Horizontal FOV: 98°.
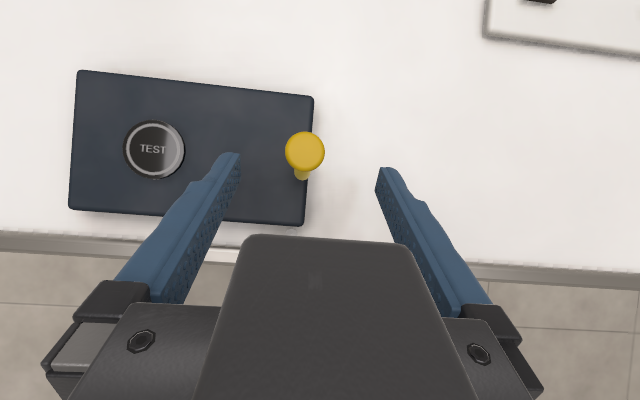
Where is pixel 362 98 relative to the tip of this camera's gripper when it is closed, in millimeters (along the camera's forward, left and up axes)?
(52, -39, 63)

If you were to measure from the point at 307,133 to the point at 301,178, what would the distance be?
0.122ft

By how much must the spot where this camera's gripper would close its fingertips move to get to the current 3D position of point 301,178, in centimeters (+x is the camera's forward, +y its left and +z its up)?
(0.1, 0.5, -0.3)

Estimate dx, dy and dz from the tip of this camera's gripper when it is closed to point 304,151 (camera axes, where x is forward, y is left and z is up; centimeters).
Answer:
(-3.0, 0.2, 0.8)

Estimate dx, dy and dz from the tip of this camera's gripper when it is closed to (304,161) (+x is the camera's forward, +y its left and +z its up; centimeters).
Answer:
(-3.0, 0.2, 0.3)

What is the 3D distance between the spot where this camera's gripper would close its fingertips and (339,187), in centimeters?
5.7

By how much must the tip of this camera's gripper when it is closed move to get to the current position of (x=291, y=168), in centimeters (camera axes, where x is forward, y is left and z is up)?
(3.1, 1.4, 0.6)

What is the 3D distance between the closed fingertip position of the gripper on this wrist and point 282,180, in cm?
3.7

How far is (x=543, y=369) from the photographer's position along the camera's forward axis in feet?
3.372

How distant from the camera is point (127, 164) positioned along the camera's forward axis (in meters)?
0.187

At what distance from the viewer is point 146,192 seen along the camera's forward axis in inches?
7.51

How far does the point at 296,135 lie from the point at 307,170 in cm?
1.8

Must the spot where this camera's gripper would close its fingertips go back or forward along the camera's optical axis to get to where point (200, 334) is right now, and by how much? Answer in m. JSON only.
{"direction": "back", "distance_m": 0.112}

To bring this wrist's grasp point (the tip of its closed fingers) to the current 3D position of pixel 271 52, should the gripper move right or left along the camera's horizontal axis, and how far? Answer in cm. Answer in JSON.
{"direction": "left", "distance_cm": 3.1}

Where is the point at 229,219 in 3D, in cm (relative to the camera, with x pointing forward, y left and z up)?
(19.6, 6.3, -1.4)

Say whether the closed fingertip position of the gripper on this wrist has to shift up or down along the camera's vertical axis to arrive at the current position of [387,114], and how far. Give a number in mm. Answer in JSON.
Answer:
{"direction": "up", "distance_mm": 51}

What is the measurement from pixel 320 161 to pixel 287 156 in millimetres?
16

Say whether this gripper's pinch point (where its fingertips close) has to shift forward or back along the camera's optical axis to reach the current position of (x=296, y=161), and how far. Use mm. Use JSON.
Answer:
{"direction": "back", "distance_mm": 30}

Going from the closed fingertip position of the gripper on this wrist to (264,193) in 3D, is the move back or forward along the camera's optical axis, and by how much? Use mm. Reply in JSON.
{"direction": "forward", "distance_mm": 30}

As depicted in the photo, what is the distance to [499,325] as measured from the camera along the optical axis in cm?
7.6
